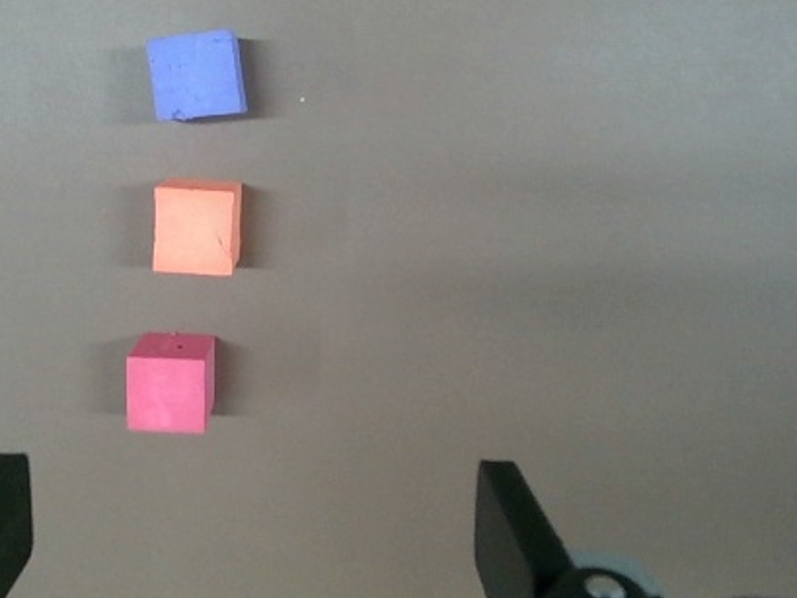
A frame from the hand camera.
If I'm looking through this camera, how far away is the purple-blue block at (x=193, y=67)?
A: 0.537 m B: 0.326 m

A

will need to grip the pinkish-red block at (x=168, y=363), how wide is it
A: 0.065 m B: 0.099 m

A

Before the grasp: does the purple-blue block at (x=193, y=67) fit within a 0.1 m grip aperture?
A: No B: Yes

B

